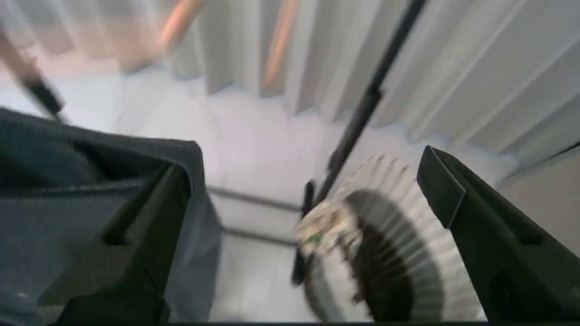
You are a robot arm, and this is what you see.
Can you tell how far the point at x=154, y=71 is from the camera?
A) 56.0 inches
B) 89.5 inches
A)
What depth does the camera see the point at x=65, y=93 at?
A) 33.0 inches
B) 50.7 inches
B)
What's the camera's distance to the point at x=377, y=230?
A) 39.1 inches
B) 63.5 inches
A)
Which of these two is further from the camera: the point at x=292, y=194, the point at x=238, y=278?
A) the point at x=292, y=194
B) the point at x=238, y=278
A)
